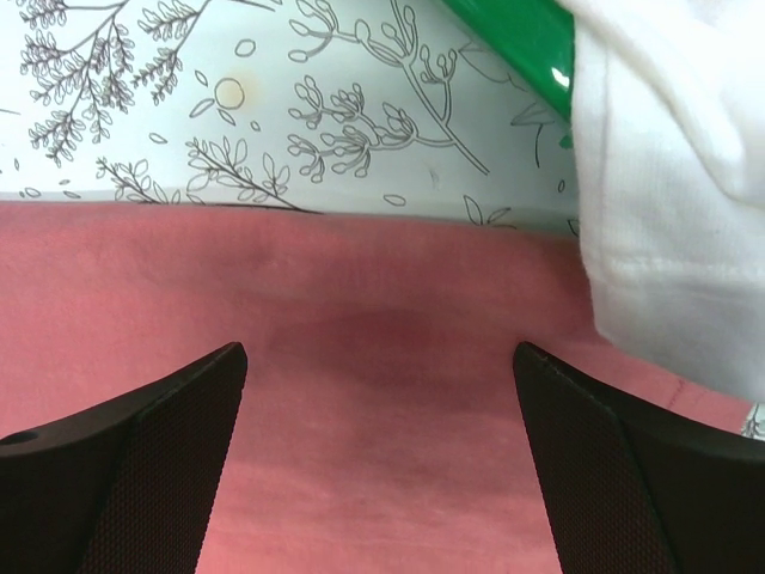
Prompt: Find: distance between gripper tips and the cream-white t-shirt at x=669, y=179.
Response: about 97 millimeters

